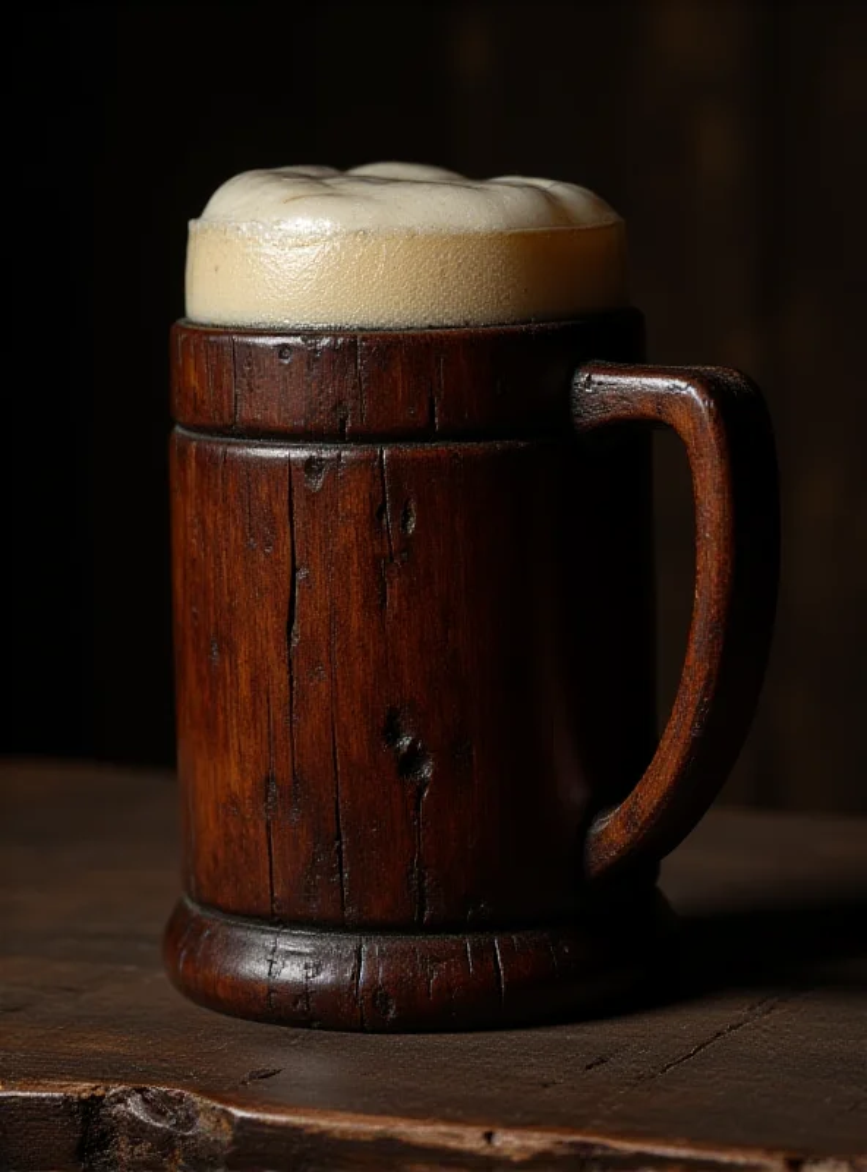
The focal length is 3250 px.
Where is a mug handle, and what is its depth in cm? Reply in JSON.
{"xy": [716, 604], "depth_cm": 72.6}
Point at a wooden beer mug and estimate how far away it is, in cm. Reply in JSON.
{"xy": [447, 661], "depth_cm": 74.3}
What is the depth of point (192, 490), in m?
0.769
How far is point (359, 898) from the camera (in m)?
0.753
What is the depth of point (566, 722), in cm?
75.8
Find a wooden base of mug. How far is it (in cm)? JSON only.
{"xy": [412, 970], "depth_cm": 75.1}
